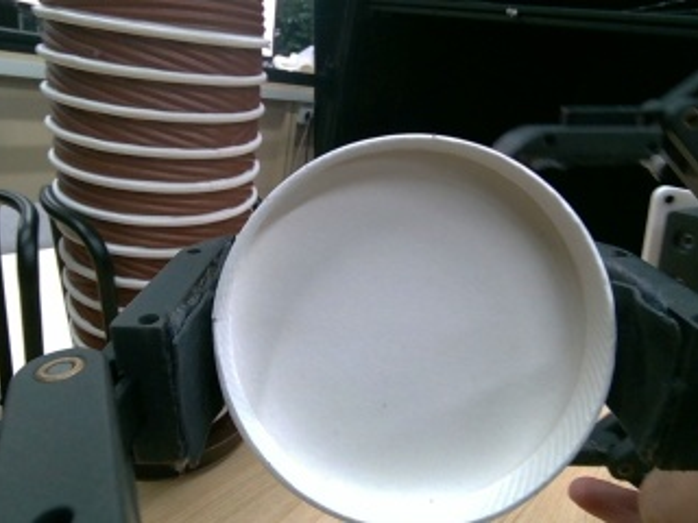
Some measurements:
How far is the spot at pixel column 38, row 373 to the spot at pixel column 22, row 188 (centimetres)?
156.0cm
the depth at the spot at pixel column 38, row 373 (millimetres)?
I'd estimate 66mm.
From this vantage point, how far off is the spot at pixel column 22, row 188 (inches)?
The depth is 52.6in.
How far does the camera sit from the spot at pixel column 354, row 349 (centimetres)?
Somewhere near 8.8cm.
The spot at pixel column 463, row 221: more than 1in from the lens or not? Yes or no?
yes
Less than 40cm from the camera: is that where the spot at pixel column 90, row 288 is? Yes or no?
yes
